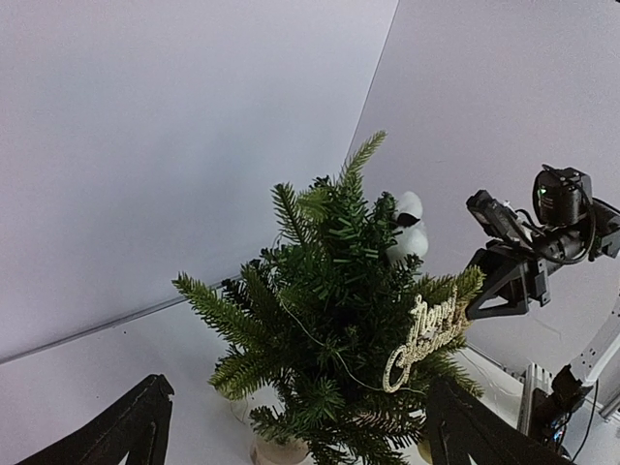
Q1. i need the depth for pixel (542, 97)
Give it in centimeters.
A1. 57.4 cm

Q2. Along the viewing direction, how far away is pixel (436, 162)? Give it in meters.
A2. 0.770 m

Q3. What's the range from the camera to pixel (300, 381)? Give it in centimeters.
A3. 21.3 cm

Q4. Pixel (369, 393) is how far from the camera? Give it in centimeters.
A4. 21.0 cm

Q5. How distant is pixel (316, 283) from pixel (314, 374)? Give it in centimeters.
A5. 6.4 cm

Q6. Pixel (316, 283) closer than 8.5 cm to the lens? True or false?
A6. false

